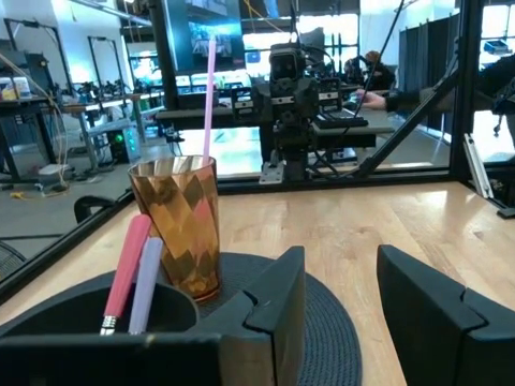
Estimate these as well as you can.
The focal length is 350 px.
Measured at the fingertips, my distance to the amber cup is 27 centimeters.
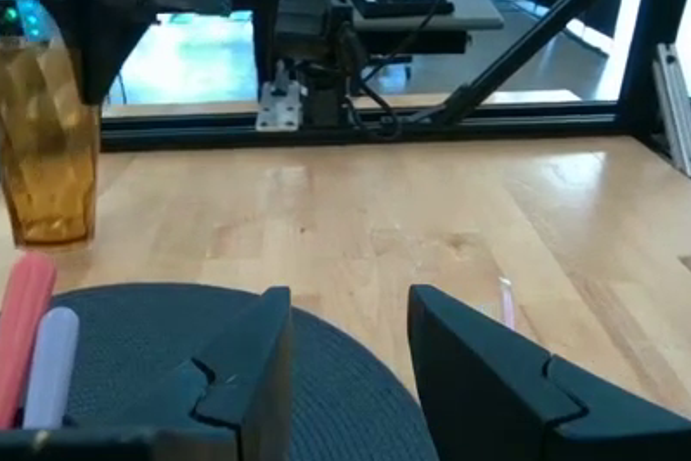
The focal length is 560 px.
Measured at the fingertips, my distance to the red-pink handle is 18 centimeters.
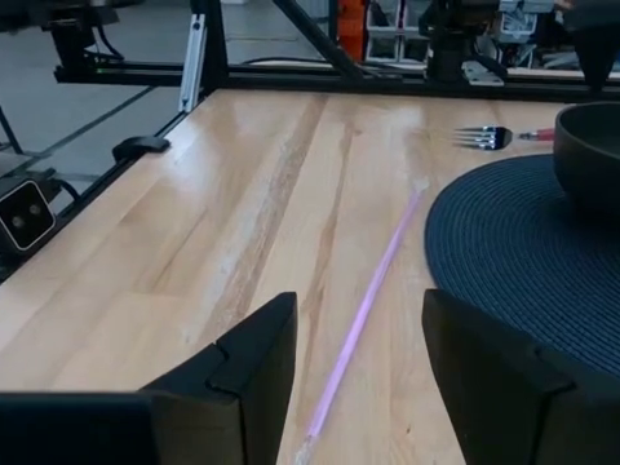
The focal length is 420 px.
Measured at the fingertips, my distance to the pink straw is 19 centimeters.
